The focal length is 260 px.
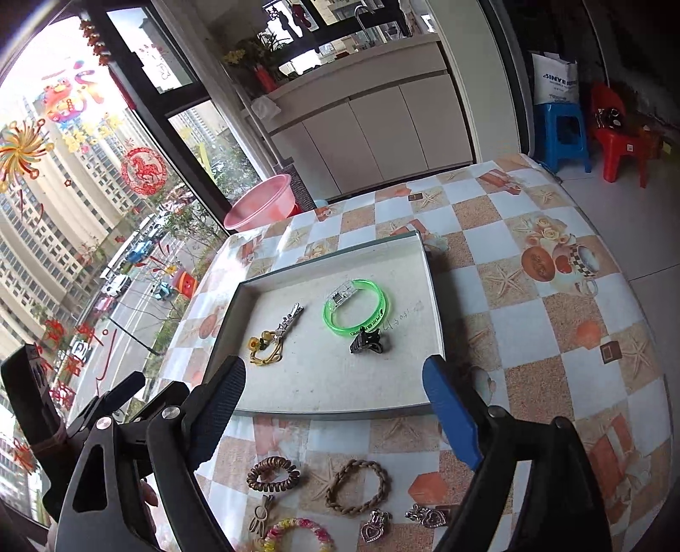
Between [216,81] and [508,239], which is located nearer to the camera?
[508,239]

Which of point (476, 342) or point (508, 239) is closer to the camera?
point (476, 342)

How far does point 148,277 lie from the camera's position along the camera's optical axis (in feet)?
2.848

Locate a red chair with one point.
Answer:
[621, 140]

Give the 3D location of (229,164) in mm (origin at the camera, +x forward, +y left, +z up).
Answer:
(1353, 623, 754)

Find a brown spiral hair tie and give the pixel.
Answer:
(274, 474)

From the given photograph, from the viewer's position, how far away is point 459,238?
31.1 centimetres

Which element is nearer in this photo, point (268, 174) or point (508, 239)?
point (508, 239)

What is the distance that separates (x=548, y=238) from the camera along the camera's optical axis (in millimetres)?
236

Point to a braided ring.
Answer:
(357, 488)

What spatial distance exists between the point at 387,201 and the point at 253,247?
29.4 centimetres

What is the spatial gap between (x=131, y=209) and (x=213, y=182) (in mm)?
474

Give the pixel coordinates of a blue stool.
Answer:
[563,132]

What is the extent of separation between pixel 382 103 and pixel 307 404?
4.659ft

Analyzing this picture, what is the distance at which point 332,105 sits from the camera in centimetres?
115.4

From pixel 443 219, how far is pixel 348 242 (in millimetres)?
153

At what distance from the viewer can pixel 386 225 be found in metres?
0.397

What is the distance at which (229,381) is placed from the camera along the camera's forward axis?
95mm

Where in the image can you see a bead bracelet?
[298,533]

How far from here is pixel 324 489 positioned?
0.623ft

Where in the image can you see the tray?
(431,307)

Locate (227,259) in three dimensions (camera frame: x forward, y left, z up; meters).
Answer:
(0.554, 0.239, 0.069)

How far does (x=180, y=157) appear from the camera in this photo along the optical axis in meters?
0.982
